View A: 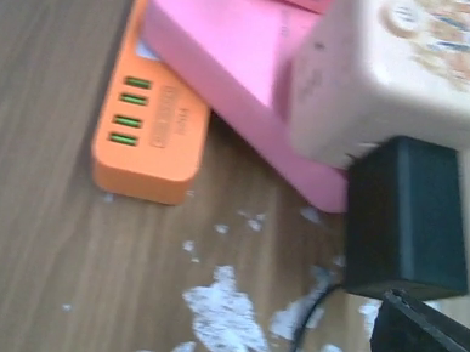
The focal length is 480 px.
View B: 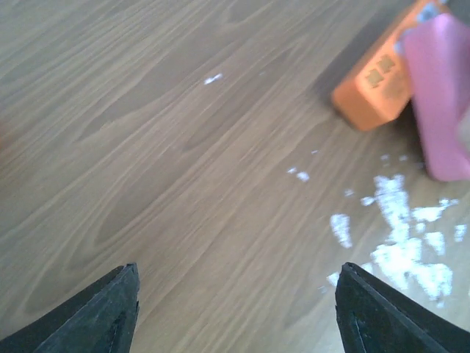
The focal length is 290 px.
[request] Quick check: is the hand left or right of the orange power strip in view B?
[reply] left
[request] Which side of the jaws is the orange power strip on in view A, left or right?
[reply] left
